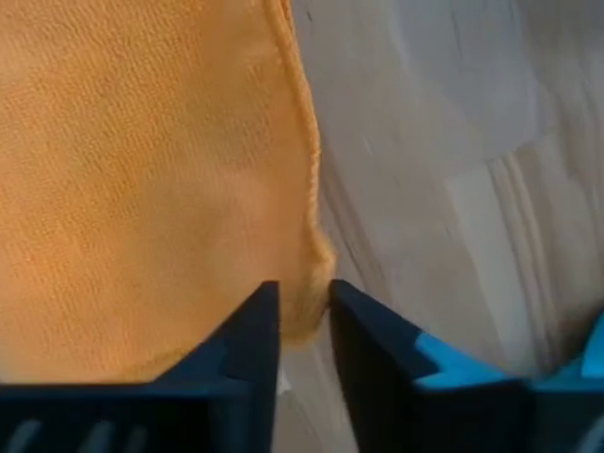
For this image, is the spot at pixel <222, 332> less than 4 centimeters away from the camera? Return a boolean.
False

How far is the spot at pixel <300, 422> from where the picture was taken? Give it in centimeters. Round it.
About 17 centimeters.

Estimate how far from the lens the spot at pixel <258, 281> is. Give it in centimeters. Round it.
About 14 centimeters.

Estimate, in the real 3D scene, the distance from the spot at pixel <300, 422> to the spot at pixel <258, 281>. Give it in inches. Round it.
About 3 inches.

